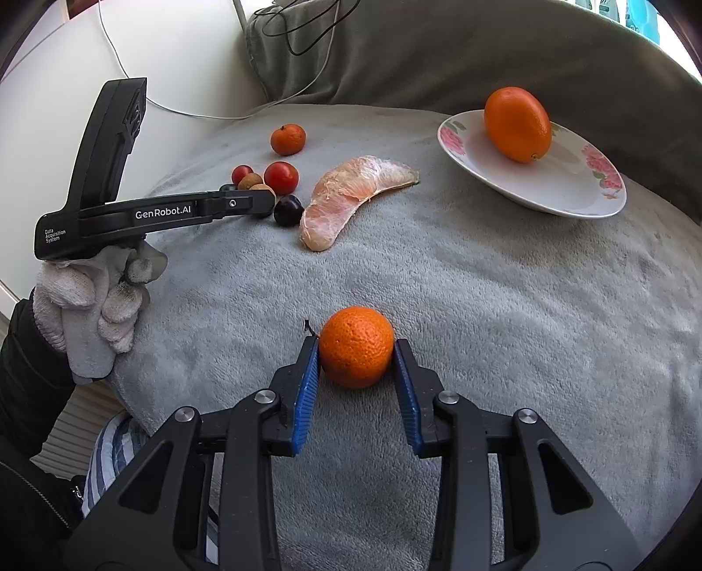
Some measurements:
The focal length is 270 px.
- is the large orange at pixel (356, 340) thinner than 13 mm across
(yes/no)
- No
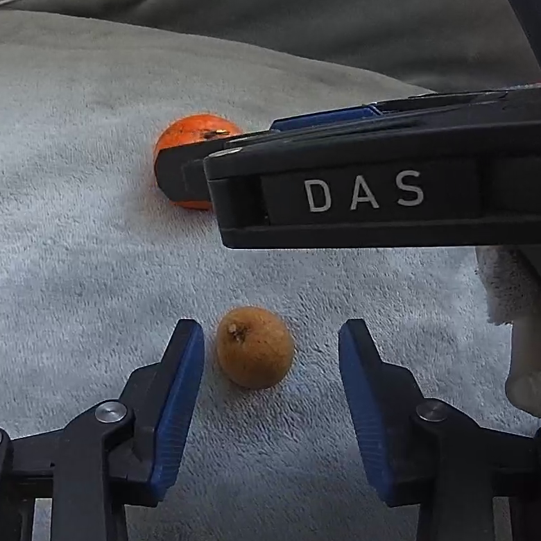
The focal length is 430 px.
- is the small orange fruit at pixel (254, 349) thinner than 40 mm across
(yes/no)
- Yes
